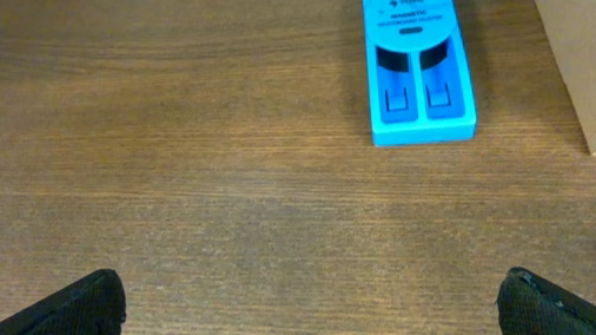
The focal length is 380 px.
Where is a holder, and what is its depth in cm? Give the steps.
Location: (416, 51)
Endpoints: (366, 50), (462, 41)
Size in the image = sqrt((462 - 366)**2 + (50 - 41)**2) = 96 px
Real size ~ 5.2 cm
Depth = focal length * real size / size in the image = 380 * 5.2 / 96 = 20.6 cm
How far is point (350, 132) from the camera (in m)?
0.222
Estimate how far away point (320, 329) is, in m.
0.175
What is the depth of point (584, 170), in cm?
18.4
